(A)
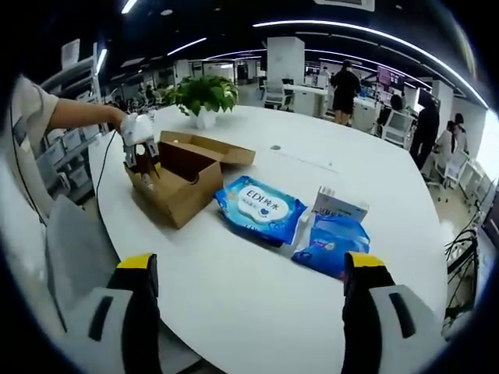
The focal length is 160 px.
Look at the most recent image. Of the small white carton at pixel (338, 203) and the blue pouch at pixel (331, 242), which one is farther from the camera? The small white carton
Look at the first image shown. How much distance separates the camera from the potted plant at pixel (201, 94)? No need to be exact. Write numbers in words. Sixty-eight centimetres
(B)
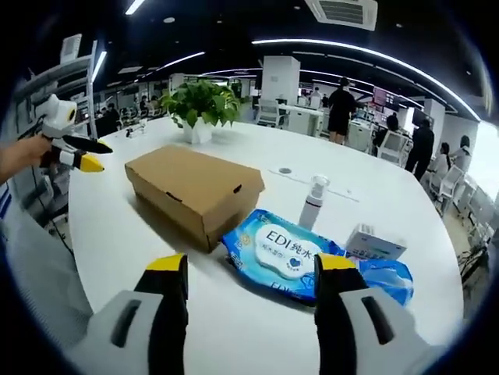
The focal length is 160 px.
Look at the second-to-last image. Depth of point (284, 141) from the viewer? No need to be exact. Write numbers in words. Sixty-five centimetres
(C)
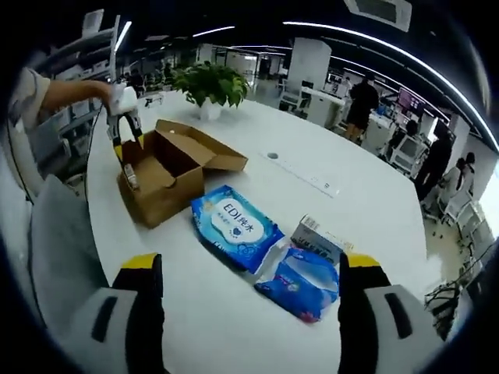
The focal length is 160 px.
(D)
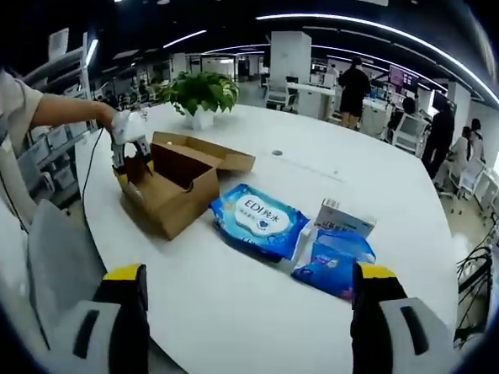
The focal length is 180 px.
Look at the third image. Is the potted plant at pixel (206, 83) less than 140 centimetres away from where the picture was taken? Yes
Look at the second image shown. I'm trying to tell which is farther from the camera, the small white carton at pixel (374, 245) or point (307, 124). Point (307, 124)
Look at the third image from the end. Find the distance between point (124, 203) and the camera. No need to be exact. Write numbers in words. Thirty-three centimetres
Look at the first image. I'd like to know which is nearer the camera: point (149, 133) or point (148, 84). Point (149, 133)
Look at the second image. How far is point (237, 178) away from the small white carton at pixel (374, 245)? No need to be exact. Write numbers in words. Twenty-six centimetres
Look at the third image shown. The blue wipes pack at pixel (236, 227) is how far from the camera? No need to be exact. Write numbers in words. Twenty-nine centimetres
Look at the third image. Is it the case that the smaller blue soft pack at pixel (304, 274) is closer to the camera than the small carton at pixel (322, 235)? Yes
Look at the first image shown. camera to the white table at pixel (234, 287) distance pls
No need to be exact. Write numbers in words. Twenty-three centimetres
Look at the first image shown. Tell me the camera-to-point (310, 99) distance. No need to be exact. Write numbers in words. Two hundred sixty-seven centimetres
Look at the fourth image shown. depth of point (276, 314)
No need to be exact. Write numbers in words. Twenty-one centimetres
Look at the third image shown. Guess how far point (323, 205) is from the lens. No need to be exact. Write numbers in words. Forty-one centimetres
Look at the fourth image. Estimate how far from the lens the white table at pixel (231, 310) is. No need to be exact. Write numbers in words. Twenty-two centimetres
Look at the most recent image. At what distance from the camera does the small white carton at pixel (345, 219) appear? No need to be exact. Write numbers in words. Twenty-nine centimetres
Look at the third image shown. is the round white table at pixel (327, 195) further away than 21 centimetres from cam Yes
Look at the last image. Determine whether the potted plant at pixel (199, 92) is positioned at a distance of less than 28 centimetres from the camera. No
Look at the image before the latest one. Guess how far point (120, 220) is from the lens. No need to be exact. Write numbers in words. Twenty-nine centimetres
